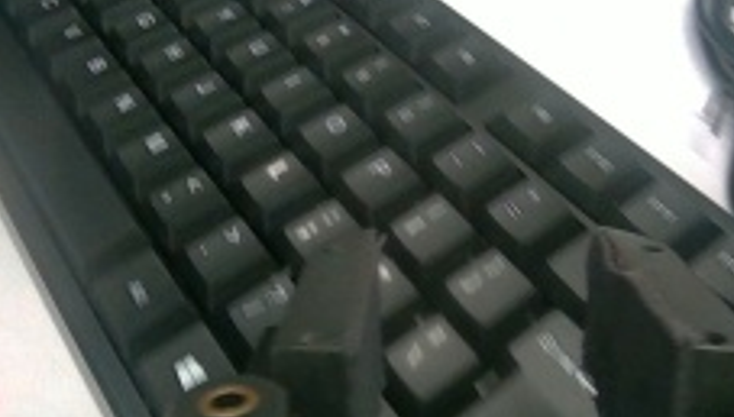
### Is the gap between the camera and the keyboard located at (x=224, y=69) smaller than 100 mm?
no

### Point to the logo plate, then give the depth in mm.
not found

